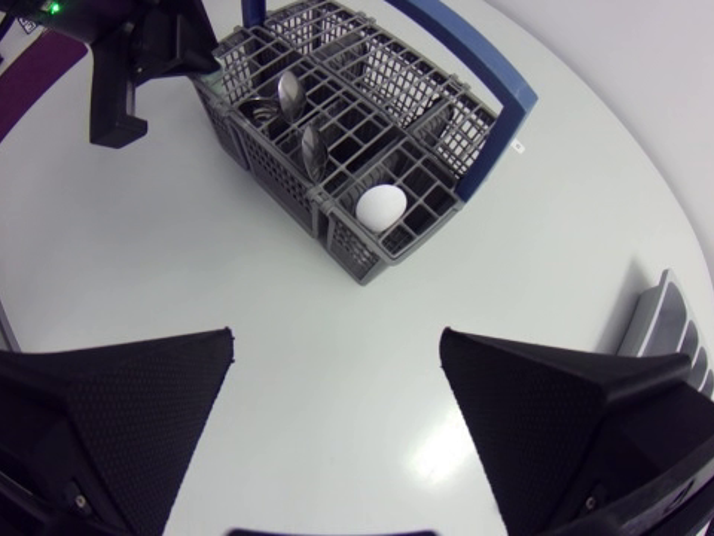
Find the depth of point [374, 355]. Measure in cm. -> 29.8 centimetres
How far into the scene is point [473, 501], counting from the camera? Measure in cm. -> 27.8 centimetres
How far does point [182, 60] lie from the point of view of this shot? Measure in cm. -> 13.0 centimetres
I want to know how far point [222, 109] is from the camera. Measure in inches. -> 7.8 inches
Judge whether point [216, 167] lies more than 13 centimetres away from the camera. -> Yes
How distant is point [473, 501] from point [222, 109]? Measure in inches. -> 16.5 inches
